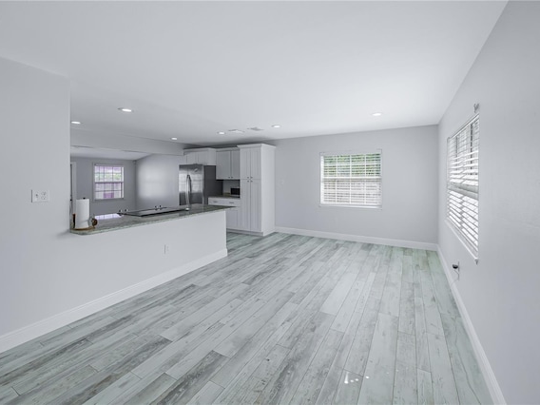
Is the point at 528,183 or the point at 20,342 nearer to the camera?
the point at 528,183

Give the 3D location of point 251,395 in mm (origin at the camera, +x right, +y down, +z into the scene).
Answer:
(-113, 1225, 1668)

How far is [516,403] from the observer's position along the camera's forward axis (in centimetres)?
126

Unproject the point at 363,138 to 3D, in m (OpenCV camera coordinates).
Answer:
(1.98, -1.35, 5.39)

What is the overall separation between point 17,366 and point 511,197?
3513mm

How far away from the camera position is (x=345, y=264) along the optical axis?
4.15 metres

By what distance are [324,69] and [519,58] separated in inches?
55.5

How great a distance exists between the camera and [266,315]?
2666 millimetres

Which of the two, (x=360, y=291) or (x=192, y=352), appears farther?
(x=360, y=291)

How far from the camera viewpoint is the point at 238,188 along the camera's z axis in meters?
7.13

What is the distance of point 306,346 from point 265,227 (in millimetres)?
4296

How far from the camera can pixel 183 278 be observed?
12.2 feet

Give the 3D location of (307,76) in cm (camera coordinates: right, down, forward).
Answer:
(37, -123, 253)

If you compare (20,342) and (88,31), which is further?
(20,342)

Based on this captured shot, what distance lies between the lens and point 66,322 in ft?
8.45

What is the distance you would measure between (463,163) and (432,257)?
2.26 meters

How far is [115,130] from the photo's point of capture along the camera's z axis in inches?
212

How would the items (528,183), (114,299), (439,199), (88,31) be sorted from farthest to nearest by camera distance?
(439,199)
(114,299)
(88,31)
(528,183)

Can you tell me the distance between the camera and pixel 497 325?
61.8 inches

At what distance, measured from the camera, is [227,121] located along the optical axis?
4.48 m

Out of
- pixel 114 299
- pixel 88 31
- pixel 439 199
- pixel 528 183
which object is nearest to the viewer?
pixel 528 183

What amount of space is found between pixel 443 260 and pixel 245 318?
3216 mm

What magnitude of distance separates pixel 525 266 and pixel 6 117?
3.68m
